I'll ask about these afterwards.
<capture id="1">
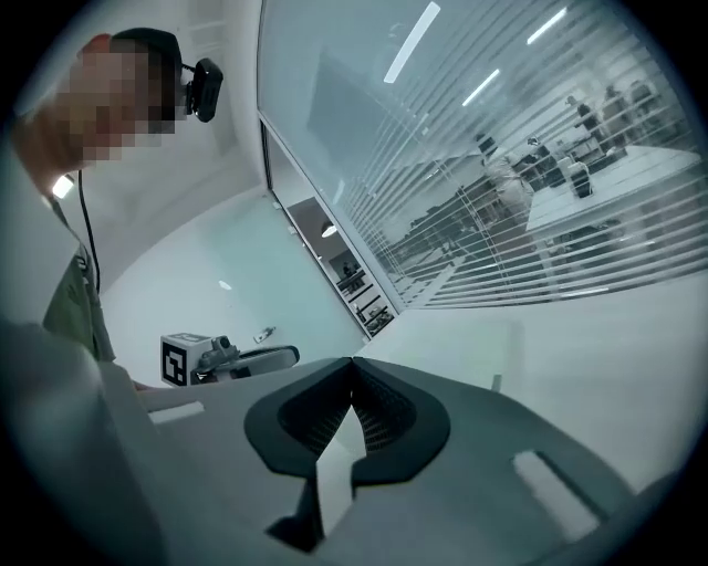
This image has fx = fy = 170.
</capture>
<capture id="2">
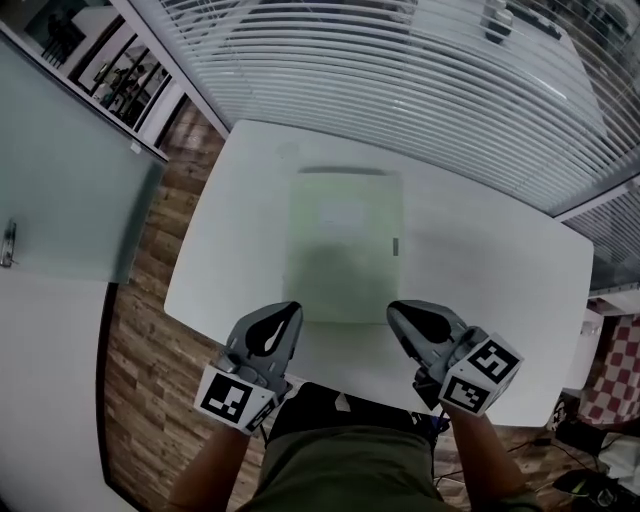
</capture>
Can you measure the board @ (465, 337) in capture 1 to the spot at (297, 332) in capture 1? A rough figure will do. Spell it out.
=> one thousand four hundred sixteen millimetres
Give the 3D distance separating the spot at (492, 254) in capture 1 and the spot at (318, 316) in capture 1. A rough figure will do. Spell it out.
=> one thousand four hundred seventy millimetres
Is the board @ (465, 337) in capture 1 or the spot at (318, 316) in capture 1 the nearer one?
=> the board @ (465, 337) in capture 1
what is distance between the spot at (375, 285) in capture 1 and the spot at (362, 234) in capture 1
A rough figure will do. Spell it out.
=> two hundred sixty-six millimetres
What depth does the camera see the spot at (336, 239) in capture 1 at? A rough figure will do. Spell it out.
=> four thousand sixty-nine millimetres
